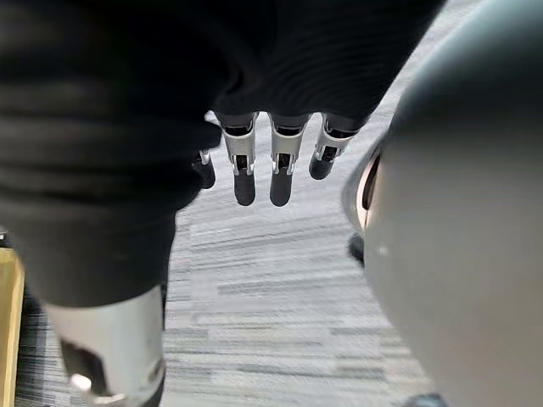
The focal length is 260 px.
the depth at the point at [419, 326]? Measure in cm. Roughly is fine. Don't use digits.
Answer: Sixteen centimetres.
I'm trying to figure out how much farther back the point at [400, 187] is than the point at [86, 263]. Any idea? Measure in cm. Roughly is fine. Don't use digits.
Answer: Ten centimetres.
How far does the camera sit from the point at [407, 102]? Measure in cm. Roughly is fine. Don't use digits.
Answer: Fourteen centimetres.
